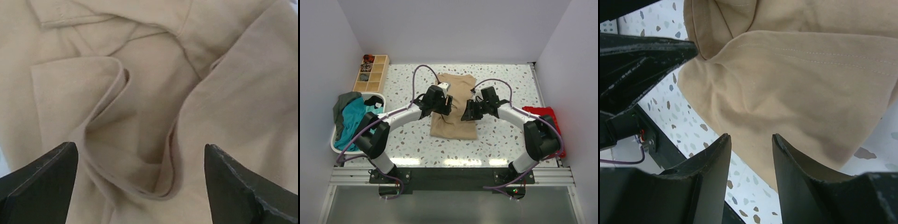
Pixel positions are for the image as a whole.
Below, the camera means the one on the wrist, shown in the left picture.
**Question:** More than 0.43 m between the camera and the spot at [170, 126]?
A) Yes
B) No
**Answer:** B) No

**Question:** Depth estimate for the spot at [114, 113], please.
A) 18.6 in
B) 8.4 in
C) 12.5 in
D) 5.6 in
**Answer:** B) 8.4 in

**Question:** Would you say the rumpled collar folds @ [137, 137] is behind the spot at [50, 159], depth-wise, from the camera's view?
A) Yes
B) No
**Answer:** A) Yes

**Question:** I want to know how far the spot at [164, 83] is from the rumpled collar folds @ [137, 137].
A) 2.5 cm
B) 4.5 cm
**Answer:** B) 4.5 cm

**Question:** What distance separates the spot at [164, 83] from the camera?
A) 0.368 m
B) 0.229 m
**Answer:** B) 0.229 m

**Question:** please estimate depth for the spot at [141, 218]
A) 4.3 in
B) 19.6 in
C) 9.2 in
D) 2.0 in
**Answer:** C) 9.2 in

